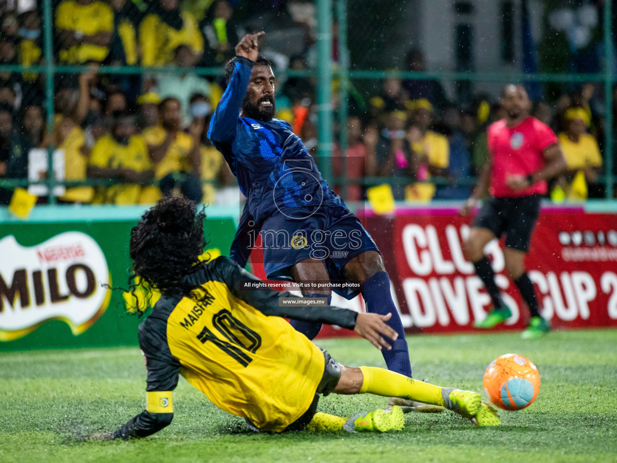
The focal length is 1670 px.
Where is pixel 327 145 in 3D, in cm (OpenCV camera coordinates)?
(19, -85, 1649)

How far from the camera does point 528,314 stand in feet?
56.2

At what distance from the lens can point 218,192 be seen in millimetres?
17153

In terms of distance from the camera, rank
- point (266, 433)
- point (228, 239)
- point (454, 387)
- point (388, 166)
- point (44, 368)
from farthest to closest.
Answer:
point (388, 166)
point (228, 239)
point (44, 368)
point (454, 387)
point (266, 433)

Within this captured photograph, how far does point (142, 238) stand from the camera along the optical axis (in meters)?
6.52

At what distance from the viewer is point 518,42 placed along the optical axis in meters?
21.4

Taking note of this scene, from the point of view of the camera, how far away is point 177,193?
1662cm

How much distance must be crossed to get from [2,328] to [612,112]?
28.9 ft

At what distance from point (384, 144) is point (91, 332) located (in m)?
5.21

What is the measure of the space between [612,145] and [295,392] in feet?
45.7

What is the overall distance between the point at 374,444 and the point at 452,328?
10.3 m

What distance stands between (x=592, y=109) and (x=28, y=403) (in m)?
12.5

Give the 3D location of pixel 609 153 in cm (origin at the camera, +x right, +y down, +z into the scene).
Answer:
(357, -92, 1983)

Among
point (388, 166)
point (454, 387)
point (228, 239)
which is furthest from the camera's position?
point (388, 166)

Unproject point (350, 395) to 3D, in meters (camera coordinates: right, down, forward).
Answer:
(0.24, 0.93, 9.51)

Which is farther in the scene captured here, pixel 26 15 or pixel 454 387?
pixel 26 15

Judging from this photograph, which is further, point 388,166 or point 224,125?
point 388,166

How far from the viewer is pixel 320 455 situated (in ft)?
20.0

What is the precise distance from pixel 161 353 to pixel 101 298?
27.7 feet

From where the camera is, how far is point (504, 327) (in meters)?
17.0

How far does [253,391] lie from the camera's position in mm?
6546

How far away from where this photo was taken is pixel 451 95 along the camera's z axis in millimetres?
19397
